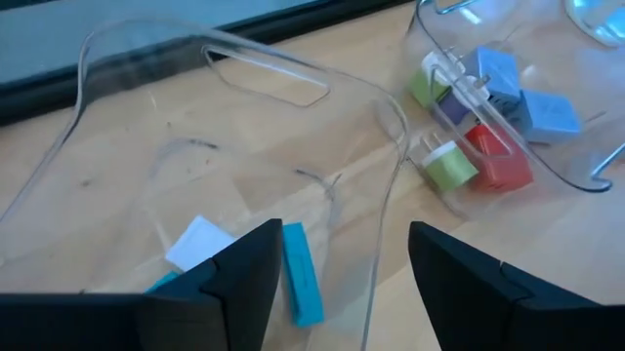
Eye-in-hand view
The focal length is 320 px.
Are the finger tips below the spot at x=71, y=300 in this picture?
No.
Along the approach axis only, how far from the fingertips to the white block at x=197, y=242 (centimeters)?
I'd say 10.0 cm.
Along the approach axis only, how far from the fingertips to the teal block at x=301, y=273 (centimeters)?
I'd say 7.8 cm.
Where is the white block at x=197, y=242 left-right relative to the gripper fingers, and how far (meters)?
It comes to 0.095 m to the left.
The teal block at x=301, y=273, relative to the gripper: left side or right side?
Left.
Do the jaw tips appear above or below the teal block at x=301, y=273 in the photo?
The jaw tips appear above the teal block at x=301, y=273 in the photo.
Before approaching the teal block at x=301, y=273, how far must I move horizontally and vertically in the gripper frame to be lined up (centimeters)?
Move 2.0 cm to the left and 7.4 cm down.
